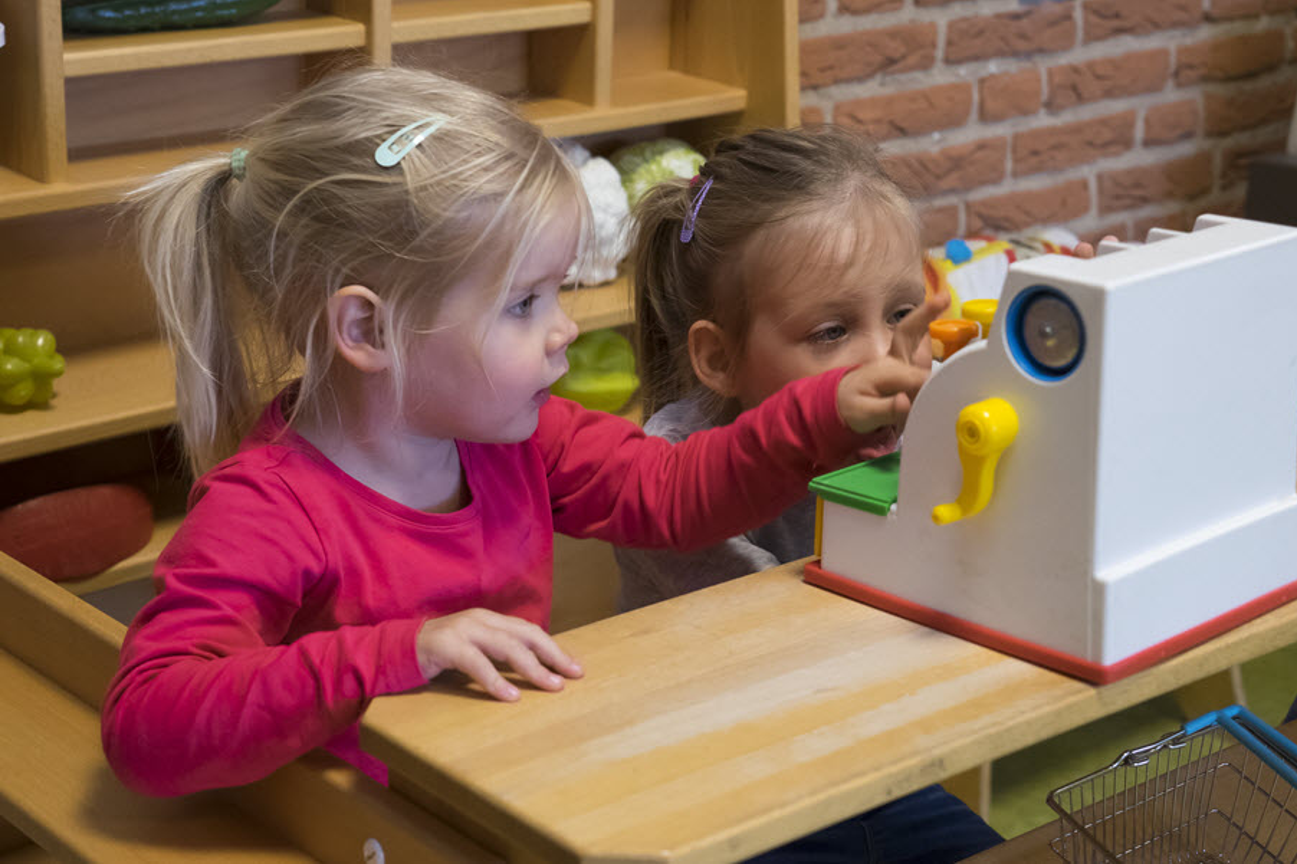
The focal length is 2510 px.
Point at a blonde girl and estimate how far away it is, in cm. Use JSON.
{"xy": [396, 430], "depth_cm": 162.7}
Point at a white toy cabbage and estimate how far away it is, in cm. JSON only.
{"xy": [604, 219], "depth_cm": 236.8}
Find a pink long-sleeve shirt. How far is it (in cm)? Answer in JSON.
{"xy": [384, 565], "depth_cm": 160.6}
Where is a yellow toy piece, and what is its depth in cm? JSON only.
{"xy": [979, 456], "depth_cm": 140.8}
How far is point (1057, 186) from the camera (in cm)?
296.8
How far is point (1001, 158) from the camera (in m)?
2.897
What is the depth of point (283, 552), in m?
1.553
